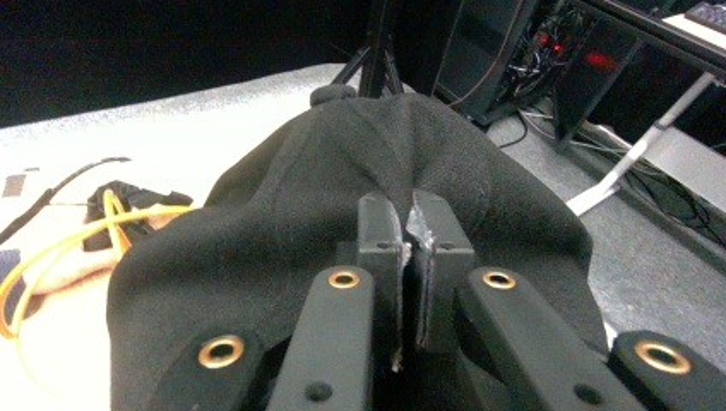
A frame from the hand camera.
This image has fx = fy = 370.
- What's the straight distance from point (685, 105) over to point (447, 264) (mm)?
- About 1620 millimeters apart.
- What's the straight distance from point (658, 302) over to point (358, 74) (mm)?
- About 1537 millimeters apart.
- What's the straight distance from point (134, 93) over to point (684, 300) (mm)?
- About 2152 millimeters apart.
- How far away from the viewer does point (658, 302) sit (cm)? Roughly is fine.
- Approximately 131 centimeters.
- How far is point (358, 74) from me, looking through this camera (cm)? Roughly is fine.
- Roughly 181 centimeters from the viewpoint.
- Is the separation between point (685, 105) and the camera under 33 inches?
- Nope
